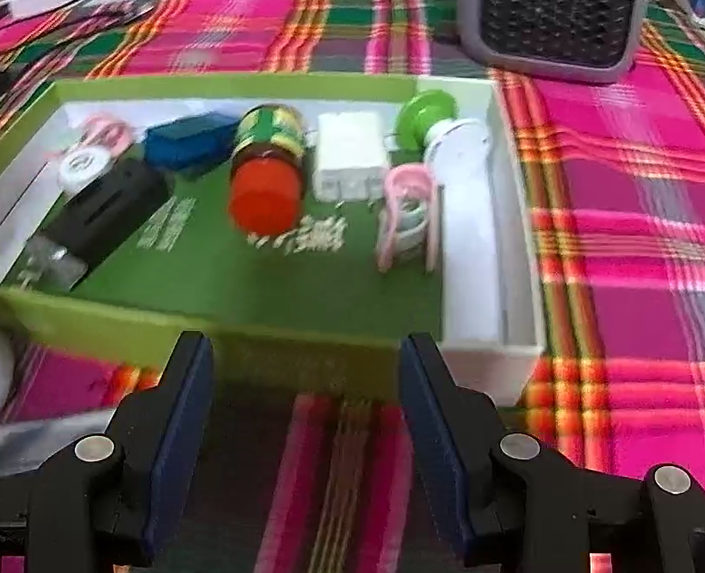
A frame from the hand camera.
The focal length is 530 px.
| point (508, 520) camera range (centimeters) | 7.3 |
| point (333, 165) camera range (centimeters) | 21.4 |
| point (91, 74) camera range (centimeters) | 31.6 |
| point (650, 155) camera range (centimeters) | 24.8 |
| point (182, 25) camera range (centimeters) | 36.1 |
| point (538, 204) camera range (centimeters) | 22.4 |
| point (599, 283) distance from lens (centimeters) | 19.6 |
| direct distance point (538, 204)–point (333, 165) (centimeters) | 9.3 |
